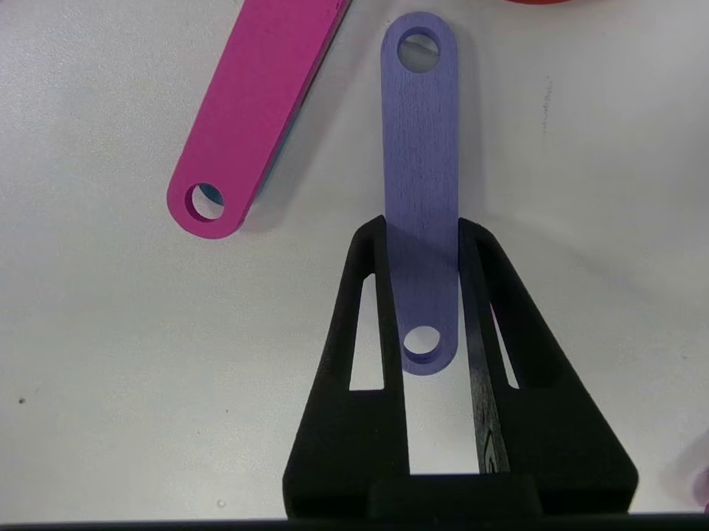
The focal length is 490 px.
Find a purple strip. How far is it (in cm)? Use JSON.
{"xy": [420, 138], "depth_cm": 10.9}
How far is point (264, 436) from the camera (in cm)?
15.1
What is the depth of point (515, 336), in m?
0.094
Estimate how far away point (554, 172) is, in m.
0.126
